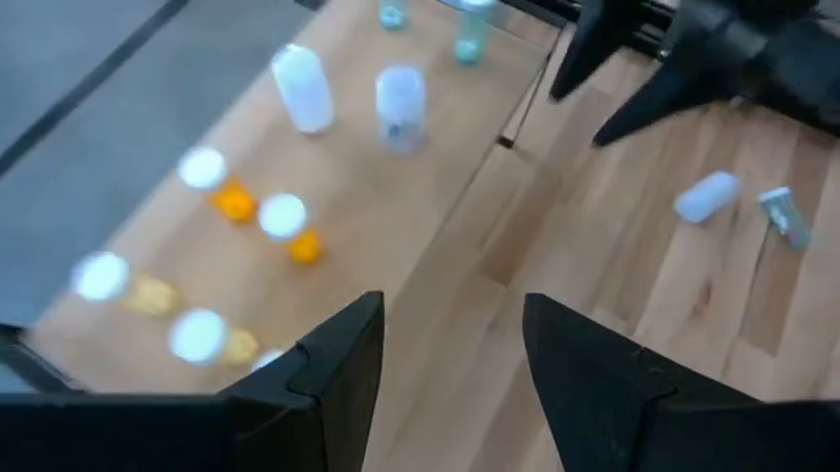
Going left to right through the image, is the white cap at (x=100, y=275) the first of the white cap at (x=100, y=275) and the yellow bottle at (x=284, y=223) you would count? yes
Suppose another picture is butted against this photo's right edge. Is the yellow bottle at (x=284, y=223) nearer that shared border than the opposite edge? no
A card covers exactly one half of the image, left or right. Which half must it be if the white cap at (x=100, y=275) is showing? right
